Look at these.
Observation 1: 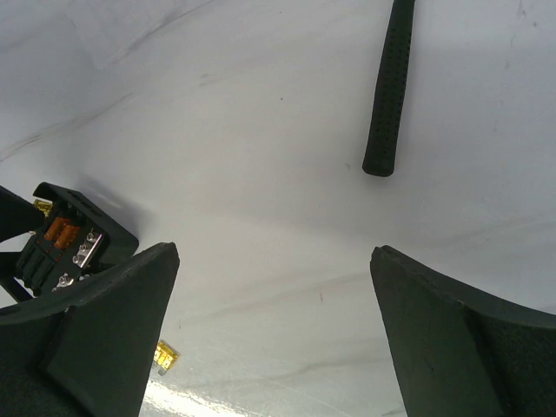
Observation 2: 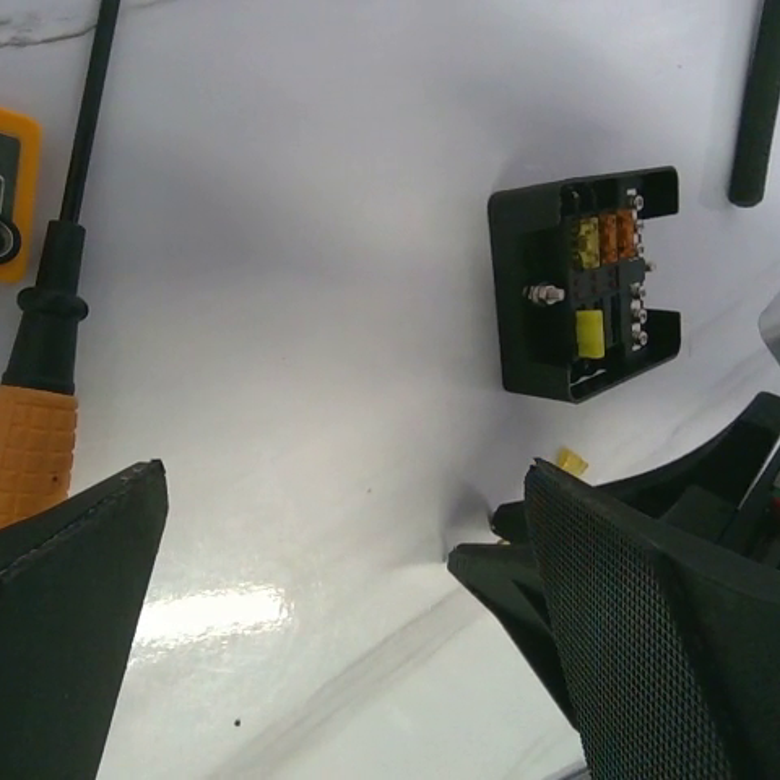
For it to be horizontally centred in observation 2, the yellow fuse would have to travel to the left.
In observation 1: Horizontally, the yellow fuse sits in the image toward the left.
